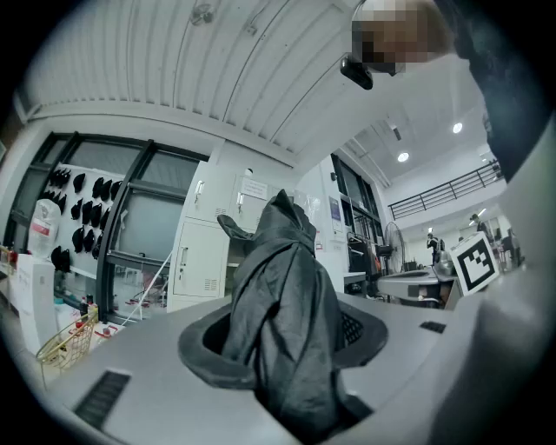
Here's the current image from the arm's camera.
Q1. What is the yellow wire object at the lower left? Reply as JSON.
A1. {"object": "basket"}

Q2. Looking at this photo, what's the depth of the dark fabric @ (x=282, y=301)?
A2. around 0.06 m

Q3. What's the range from the camera to the surface at (x=260, y=295)?
A3. around 0.07 m

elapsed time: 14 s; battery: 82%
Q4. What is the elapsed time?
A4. The elapsed time is 14 s.

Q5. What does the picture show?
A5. A wide-angle view of a bright indoor workspace with a bundle of dark fabric in the foreground, lockers behind it and a partly visible person at the top right.

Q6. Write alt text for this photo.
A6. Fisheye view of a white-walled workshop with dark cloth bunched up in the center.

Q7. Distance between the surface at (x=353, y=268) and the dark fabric @ (x=282, y=301) please
A7. around 2.63 m

Q8. At what distance from the camera does the surface at (x=281, y=145) appear?
A8. around 1.91 m

